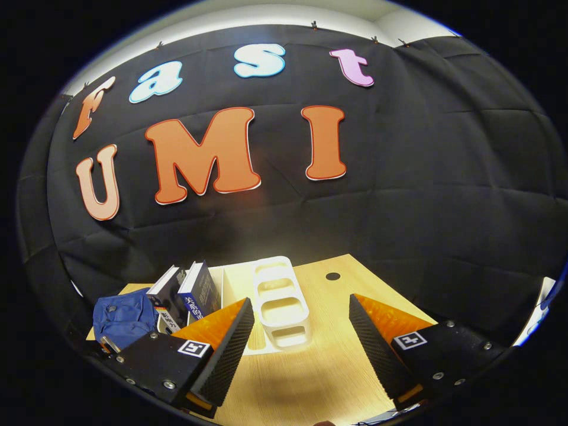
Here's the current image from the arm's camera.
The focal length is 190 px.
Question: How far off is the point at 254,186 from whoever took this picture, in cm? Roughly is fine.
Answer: Roughly 62 cm.

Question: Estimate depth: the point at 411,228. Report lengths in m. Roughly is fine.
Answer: Roughly 0.69 m.

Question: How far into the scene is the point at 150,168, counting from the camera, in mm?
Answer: Roughly 513 mm.

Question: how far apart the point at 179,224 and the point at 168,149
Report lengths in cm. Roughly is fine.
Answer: Roughly 30 cm.

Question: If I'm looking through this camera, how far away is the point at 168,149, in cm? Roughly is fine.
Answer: Roughly 51 cm.

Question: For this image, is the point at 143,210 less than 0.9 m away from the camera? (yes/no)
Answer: Yes.

